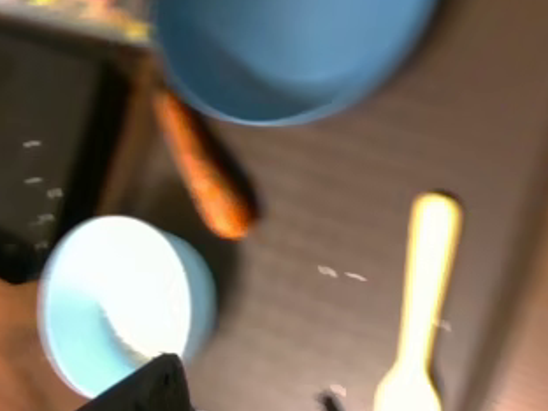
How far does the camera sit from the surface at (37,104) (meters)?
0.517 meters, roughly.
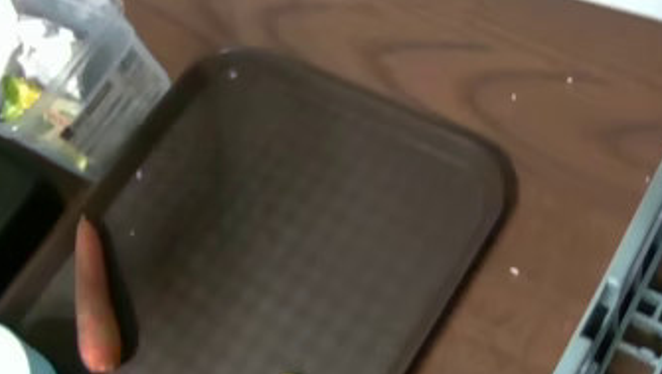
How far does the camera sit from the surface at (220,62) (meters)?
0.572 meters, roughly.
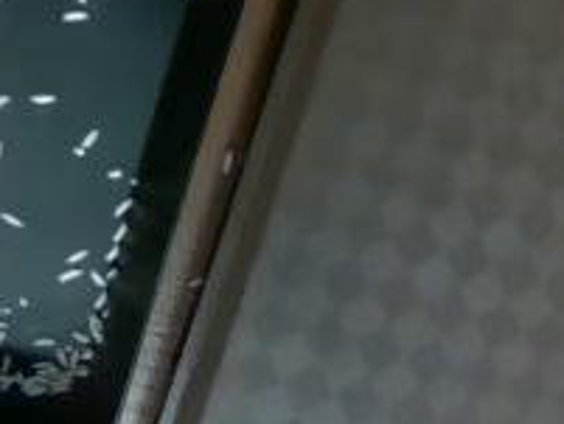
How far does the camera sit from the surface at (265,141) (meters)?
0.266 meters, roughly.
